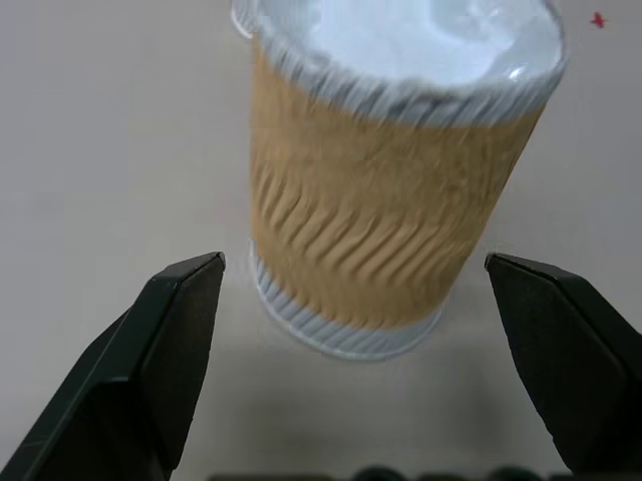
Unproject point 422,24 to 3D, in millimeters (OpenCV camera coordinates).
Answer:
(19, -40, 72)

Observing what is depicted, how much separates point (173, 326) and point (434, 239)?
5.3 centimetres

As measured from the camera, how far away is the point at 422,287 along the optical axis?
3.76 inches

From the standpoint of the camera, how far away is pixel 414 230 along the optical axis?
7.9 cm

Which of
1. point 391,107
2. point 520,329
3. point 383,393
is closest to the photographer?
point 391,107

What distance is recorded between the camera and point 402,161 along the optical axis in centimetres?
6.8

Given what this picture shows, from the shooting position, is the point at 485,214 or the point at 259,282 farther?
the point at 259,282

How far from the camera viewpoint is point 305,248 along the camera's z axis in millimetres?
90

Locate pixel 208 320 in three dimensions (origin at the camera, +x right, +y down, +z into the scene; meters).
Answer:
(-0.025, 0.017, 0.089)

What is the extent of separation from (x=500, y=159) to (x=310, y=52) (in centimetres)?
3.9

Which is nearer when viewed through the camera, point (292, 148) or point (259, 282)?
point (292, 148)

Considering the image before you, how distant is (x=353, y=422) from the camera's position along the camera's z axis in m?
0.105

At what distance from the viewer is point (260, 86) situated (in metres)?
0.075

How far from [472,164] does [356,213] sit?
2.3 centimetres

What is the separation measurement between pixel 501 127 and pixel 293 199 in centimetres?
4.1

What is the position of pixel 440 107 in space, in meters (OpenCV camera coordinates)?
(0.018, -0.021, 0.061)

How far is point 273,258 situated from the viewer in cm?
10.4

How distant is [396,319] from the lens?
0.107 metres

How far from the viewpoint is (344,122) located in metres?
0.066

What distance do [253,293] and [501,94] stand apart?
3.53 inches

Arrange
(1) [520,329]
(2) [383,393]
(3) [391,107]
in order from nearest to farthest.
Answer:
(3) [391,107]
(1) [520,329]
(2) [383,393]

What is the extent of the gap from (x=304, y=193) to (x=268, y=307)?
0.053 metres
